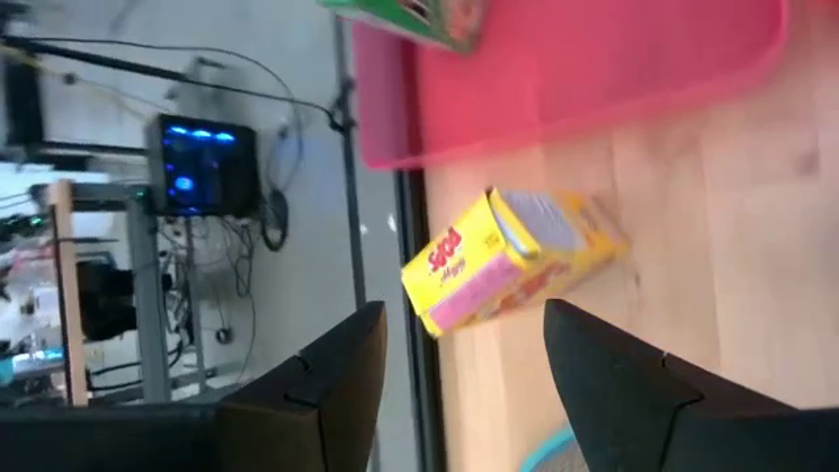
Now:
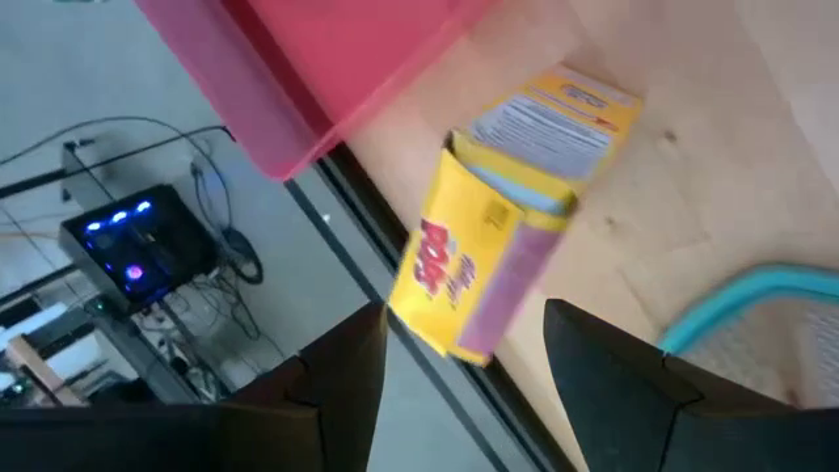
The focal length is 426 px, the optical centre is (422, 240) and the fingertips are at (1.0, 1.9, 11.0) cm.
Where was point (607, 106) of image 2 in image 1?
[598, 231]
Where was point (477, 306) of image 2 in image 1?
[454, 292]
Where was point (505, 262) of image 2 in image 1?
[483, 271]
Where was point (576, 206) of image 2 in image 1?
[537, 262]
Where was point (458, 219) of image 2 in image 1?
[470, 235]
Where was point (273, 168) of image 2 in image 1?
[371, 162]
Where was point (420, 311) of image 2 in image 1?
[419, 279]
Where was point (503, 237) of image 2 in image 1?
[489, 254]
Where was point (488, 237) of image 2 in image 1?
[481, 252]
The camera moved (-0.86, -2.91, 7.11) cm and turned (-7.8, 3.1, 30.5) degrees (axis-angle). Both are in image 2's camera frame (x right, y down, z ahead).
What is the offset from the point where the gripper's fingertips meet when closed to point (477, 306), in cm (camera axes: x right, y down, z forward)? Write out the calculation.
Same point in image 1: (454, 292)
Lens distortion: small
Without the rotation = (454, 292) rotated by (7.8, -3.1, -30.5) degrees = (439, 219)
Parallax in y = 219 - 306 = -87 px
Pixels from centre = 219 - 240 = -21 px
Depth = (focal length · move down - pixels from centre · move ahead) / parallax = (426 · (-2.91) - (-21) · 7.11) / (-87) = (-1239.66 - (-149.31)) / (-87) = -1090.35 / (-87) = 12.5 cm
Right of the camera = (x - centre x) · depth / focal length = (477 - 422) · 12.5 / 426 = 1.6 cm
Down from the camera = (y - centre y) · depth / focal length = (306 - 240) · 12.5 / 426 = 1.9 cm
Offset = (right, down, depth) - fingertips = (1.6, 1.9, 12.5) - (1.0, 1.9, 11.0) = (0.6, 0.0, 1.5) cm
Between the fingers? maybe
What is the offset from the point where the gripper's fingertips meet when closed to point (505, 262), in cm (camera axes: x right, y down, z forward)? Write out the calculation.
Same point in image 1: (483, 271)
Lens distortion: small
Without the rotation = (483, 271) rotated by (7.8, -3.1, -30.5) degrees = (453, 186)
Parallax in y = 186 - 262 = -76 px
Pixels from centre = 186 - 240 = -54 px
Depth = (focal length · move down - pixels from centre · move ahead) / parallax = (426 · (-2.91) - (-54) · 7.11) / (-76) = (-1239.66 - (-383.94)) / (-76) = -855.72 / (-76) = 11.3 cm
Right of the camera = (x - centre x) · depth / focal length = (505 - 422) · 11.3 / 426 = 2.2 cm
Down from the camera = (y - centre y) · depth / focal length = (262 - 240) · 11.3 / 426 = 0.6 cm
Offset = (right, down, depth) - fingertips = (2.2, 0.6, 11.3) - (1.0, 1.9, 11.0) = (1.2, -1.3, 0.3) cm
Between the fingers? maybe
